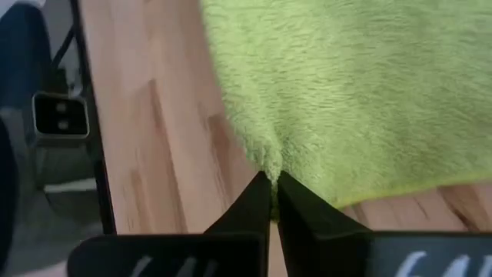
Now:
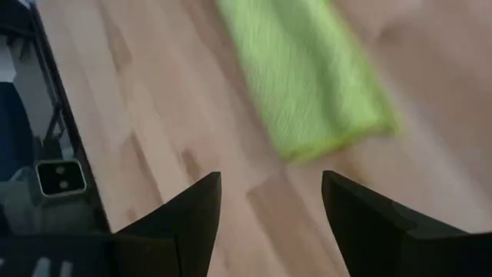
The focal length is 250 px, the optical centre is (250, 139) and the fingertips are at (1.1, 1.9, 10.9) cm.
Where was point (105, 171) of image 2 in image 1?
[113, 115]
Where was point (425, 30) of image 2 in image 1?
out of view
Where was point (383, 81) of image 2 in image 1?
out of view
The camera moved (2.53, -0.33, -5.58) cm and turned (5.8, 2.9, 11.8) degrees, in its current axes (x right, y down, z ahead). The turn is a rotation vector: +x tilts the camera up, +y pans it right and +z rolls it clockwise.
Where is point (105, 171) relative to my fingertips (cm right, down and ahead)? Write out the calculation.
Match in image 1: (113, 115)
Lens distortion: small
With the camera's turn undone = (113, 115) rotated by (-5.8, -2.9, -11.8) degrees = (96, 171)
Disparity in x = 96 − 105 = -9 px, too small to triangulate
Estimated depth ≈ 29.3 cm
Right of the camera = (x − centre x) × depth ÷ focal length = (105 − 250) × 29.3 ÷ 250 = -17.0 cm
Down from the camera = (y − centre y) × depth ÷ focal length = (171 − 139) × 29.3 ÷ 250 = 3.8 cm
Offset = (right, down, depth) − fingertips = (-17.0, 3.8, 29.3) − (1.1, 1.9, 10.9) = (-18.1, 1.9, 18.4) cm
Between the fingers? no
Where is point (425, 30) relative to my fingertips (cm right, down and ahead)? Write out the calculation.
Match in image 1: out of view, so can't triangulate
Estimated depth ≈ 14.9 cm
Right of the camera ≈ 10.6 cm
Down from the camera ≈ -6.6 cm
Offset = (right, down, depth) − fingertips = (10.6, -6.6, 14.9) − (1.1, 1.9, 10.9) = (9.5, -8.5, 4.0) cm
Between the fingers? no
